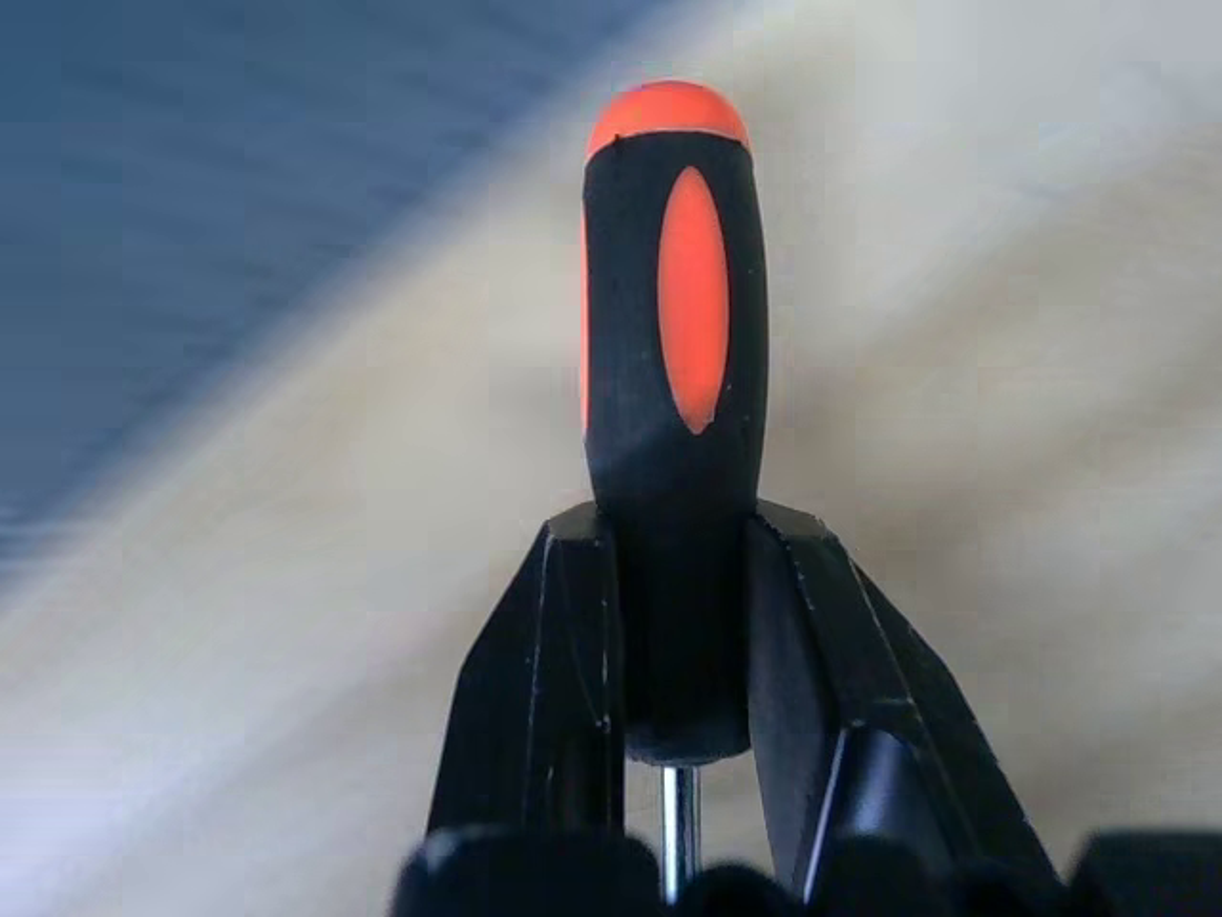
Please work out how wide the screwdriver handle is. Answer in a sentence.

The real width of the screwdriver handle is roughly 0.9 in.

What's the end-to-end length of the screwdriver handle? Answer in a sentence.

Physically, the screwdriver handle is about 3.3 in in length.

